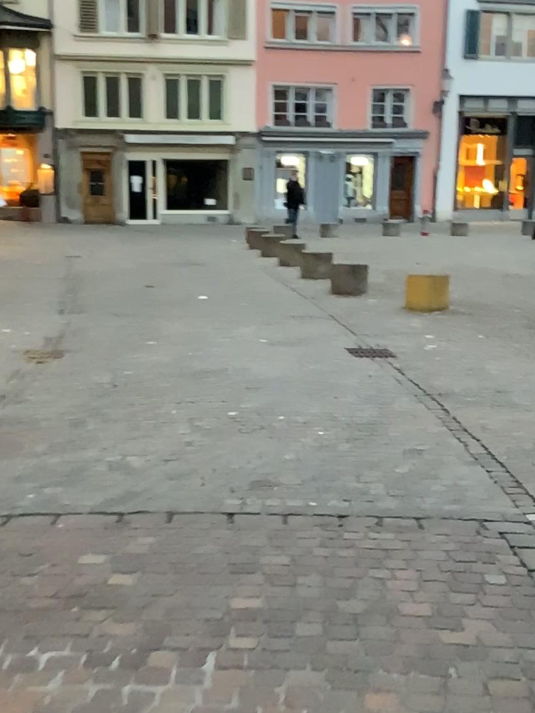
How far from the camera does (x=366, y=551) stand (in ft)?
12.9

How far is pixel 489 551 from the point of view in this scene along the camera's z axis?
13.1 ft

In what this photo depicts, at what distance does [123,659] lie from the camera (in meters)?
2.97

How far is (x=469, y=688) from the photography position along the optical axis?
2.83m

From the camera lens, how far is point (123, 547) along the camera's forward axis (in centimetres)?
397

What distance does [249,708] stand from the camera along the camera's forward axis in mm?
2681
